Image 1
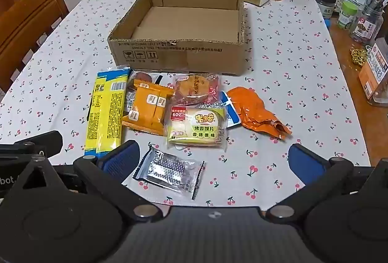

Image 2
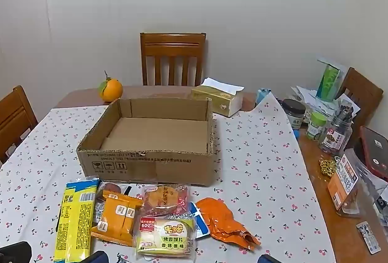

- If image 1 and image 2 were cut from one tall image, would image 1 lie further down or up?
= down
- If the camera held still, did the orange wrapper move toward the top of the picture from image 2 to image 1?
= yes
